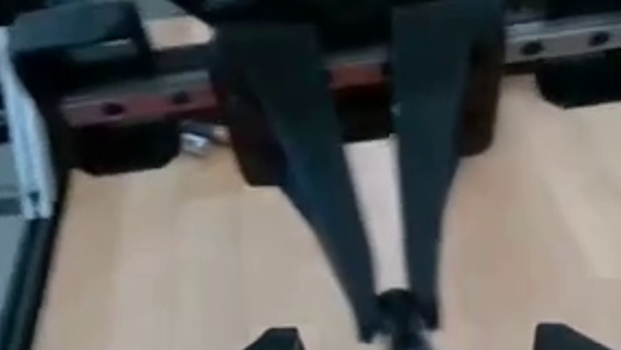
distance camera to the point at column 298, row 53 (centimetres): 18.5
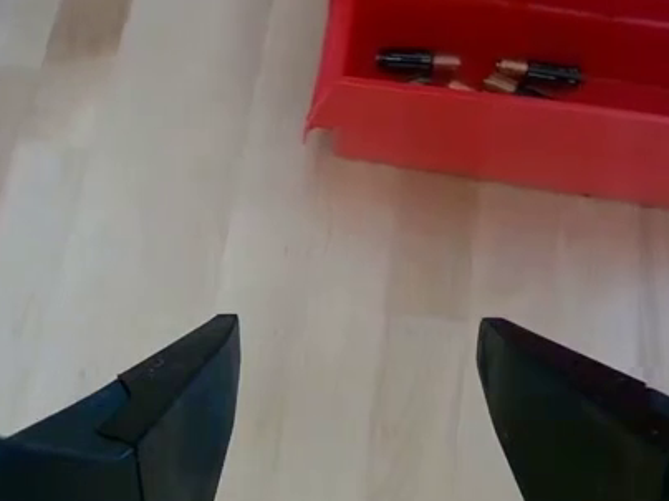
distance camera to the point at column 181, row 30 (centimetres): 34.1
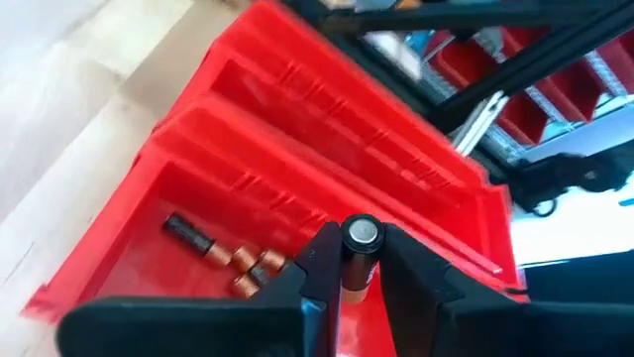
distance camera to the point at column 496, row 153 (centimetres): 54.7
